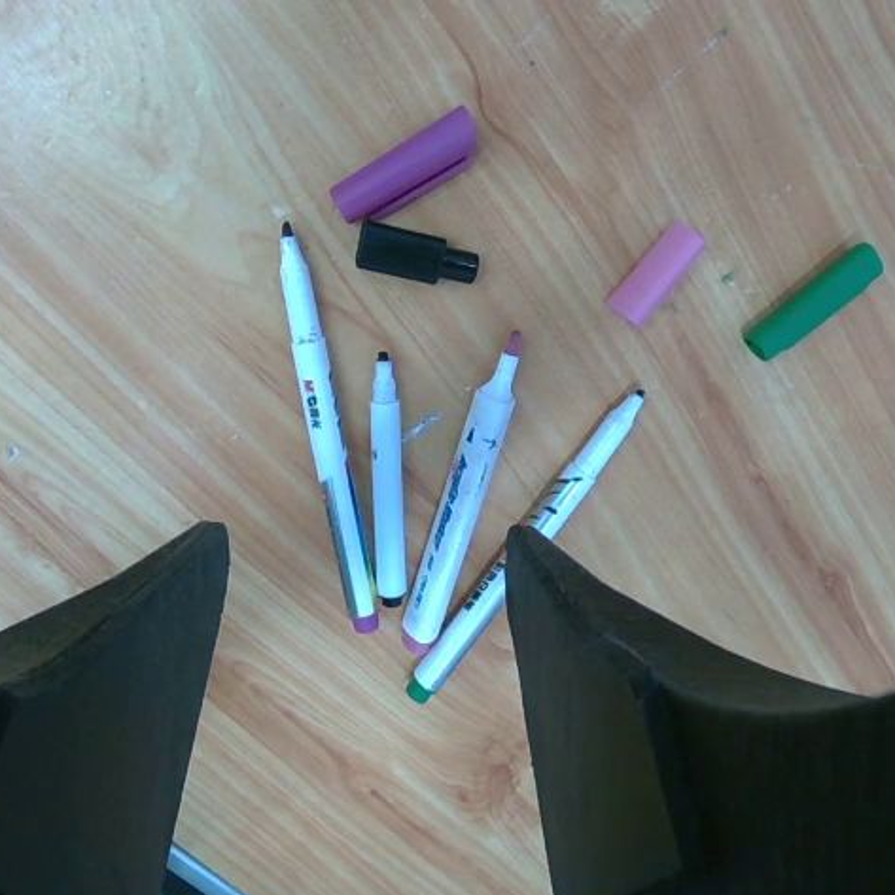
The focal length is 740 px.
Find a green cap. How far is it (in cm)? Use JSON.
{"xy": [858, 265], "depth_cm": 21.5}
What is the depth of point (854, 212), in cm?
21.9
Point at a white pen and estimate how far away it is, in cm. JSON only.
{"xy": [311, 354], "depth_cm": 21.1}
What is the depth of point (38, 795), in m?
0.07
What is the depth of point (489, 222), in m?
0.21
